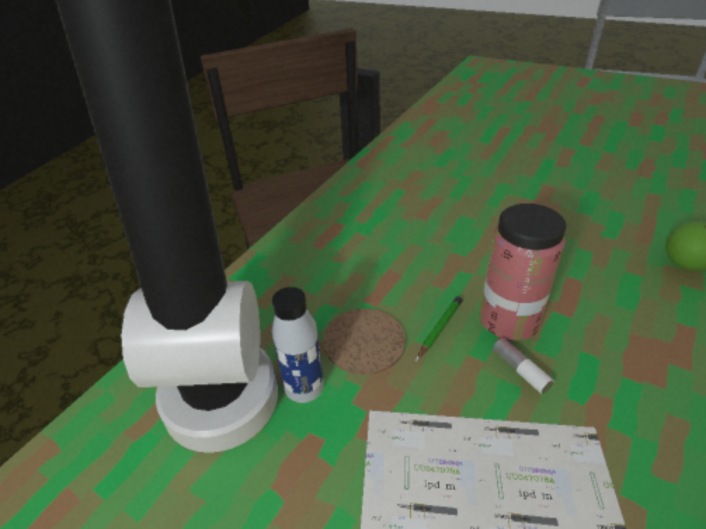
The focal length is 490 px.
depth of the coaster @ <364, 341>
55.5 cm.
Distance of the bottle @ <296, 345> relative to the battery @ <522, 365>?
23.4 cm.
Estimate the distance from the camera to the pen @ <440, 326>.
56.2 cm.
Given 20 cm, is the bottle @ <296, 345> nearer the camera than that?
Nope.
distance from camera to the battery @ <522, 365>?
50.9 cm.
